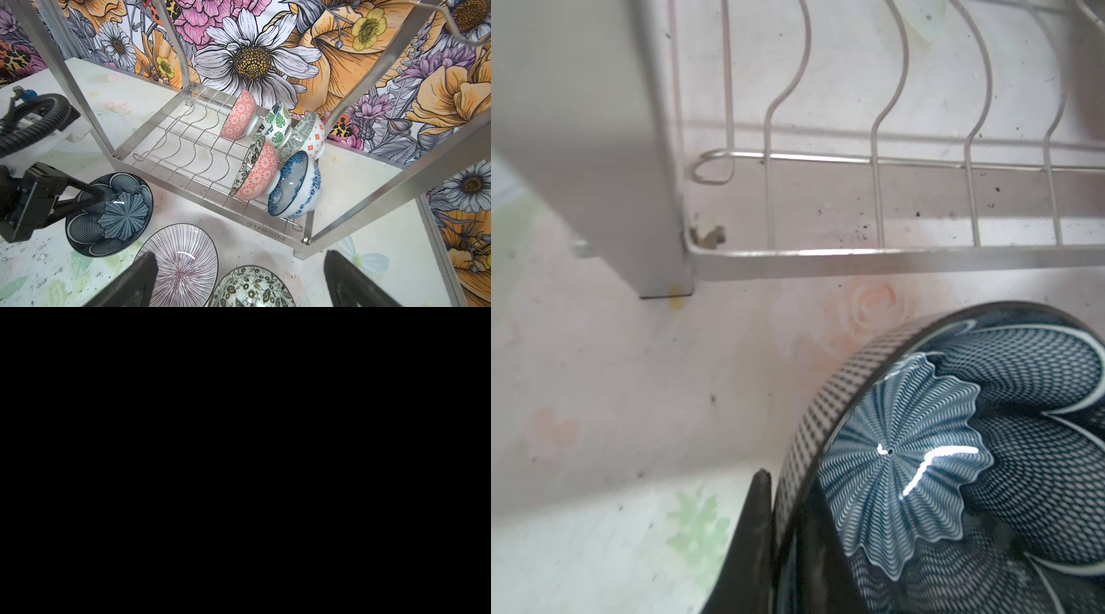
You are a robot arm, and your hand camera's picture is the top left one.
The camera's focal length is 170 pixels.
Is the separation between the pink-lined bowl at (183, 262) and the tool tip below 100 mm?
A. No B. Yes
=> A. No
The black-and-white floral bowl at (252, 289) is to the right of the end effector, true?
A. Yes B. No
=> A. Yes
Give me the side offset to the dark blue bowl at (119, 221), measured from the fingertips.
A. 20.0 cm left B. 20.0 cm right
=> A. 20.0 cm left
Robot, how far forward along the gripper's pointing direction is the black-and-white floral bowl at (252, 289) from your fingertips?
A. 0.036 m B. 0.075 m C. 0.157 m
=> B. 0.075 m
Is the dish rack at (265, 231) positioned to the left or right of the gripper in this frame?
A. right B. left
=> A. right
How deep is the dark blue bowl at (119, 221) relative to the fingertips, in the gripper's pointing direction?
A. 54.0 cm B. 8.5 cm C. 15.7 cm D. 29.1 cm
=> C. 15.7 cm
